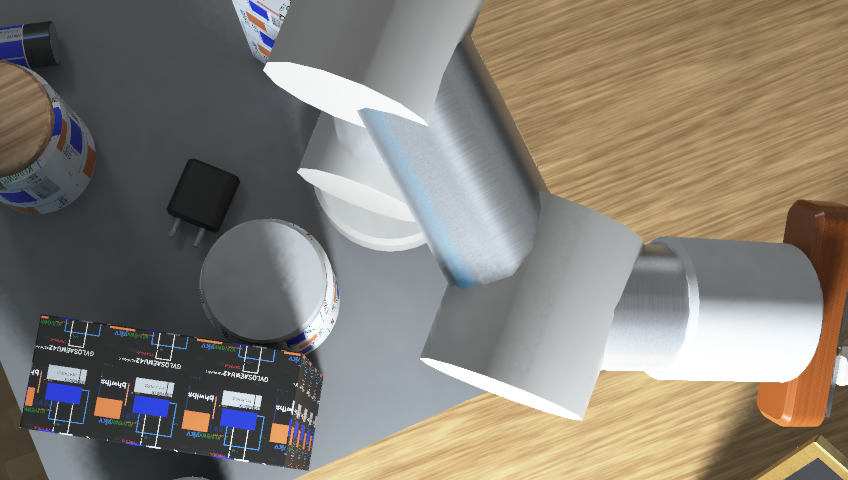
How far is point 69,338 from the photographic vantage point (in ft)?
2.88

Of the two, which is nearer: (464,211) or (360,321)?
(464,211)

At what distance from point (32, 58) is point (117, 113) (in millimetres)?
71

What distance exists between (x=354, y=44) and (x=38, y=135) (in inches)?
14.51

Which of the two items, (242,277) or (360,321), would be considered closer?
(242,277)

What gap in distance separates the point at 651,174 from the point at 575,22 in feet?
0.42

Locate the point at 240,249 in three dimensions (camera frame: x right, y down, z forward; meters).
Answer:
(-0.119, 0.006, 0.977)

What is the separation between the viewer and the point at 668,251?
0.76 m

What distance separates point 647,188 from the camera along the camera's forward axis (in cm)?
109.8

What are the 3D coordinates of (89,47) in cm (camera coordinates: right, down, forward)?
(-24.7, -14.2, 111.3)

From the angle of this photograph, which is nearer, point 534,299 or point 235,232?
point 534,299

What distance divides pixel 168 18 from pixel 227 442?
38.3 cm

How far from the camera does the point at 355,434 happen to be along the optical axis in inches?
42.04

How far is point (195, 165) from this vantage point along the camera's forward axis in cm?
108.1

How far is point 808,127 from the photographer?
110.6cm

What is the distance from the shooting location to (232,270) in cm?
97.5

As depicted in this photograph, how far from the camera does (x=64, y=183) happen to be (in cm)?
104.3
